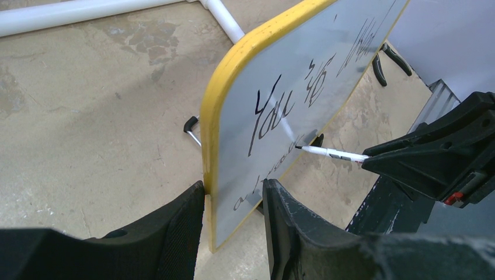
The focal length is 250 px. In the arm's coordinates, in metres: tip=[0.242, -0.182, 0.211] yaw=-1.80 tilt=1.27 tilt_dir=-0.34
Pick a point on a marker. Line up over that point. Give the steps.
Marker: at (356, 157)
Where the gripper would land: (230, 189)
Gap right in the picture ≈ 0.162 m
Gap up in the picture ≈ 0.061 m
Picture right, in the arm's axes = (cos(yaw), sin(yaw)) = (cos(-1.80), sin(-1.80)) = (-0.227, -0.974)
Picture up, in the arm's axes = (-sin(yaw), cos(yaw)) = (0.974, -0.227)
Move = gap right × picture right + gap up × picture up = 0.162 × (-0.227, -0.974) + 0.061 × (0.974, -0.227) = (0.023, -0.172) m
New position = tip + move = (0.242, -0.182) + (0.023, -0.172) = (0.265, -0.354) m
Distance to move = √(0.023² + (-0.172)²) = 0.174 m
Lined up before moving (within 0.02 m)? 0.174 ≥ 0.02, so no
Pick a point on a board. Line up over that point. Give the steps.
Board: at (288, 75)
Where the gripper would land: (230, 189)
Gap right in the picture ≈ 0.008 m
Gap up in the picture ≈ 0.043 m
Picture right, in the arm's axes = (cos(yaw), sin(yaw)) = (cos(-1.80), sin(-1.80)) = (-0.227, -0.974)
Picture up, in the arm's axes = (-sin(yaw), cos(yaw)) = (0.974, -0.227)
Move = gap right × picture right + gap up × picture up = 0.008 × (-0.227, -0.974) + 0.043 × (0.974, -0.227) = (0.040, -0.018) m
New position = tip + move = (0.242, -0.182) + (0.040, -0.018) = (0.282, -0.200) m
Distance to move = √(0.040² + (-0.018)²) = 0.044 m
Lined up before moving (within 0.02 m)? 0.044 ≥ 0.02, so no
